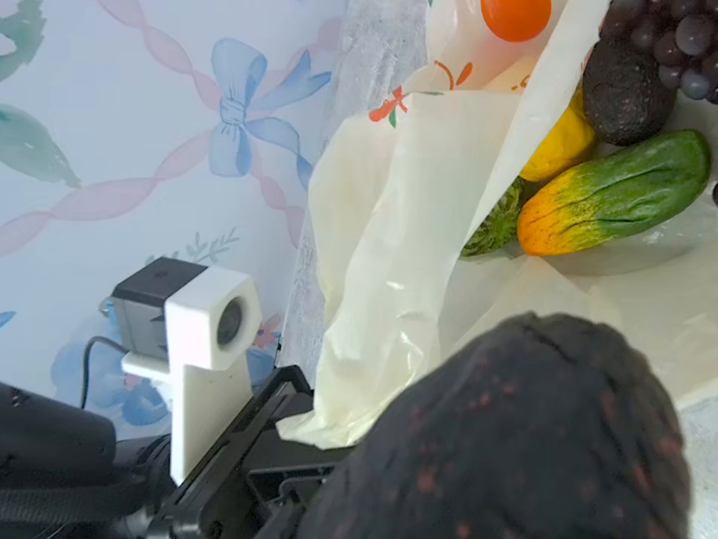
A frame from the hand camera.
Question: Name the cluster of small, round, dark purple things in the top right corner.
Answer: It is a bunch of grapes.

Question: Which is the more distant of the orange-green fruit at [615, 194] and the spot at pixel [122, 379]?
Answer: The spot at pixel [122, 379], by depth.

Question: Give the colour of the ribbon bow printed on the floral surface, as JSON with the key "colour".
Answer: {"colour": "blue"}

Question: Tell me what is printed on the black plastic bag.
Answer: The plastic bag is cream-white, not black.

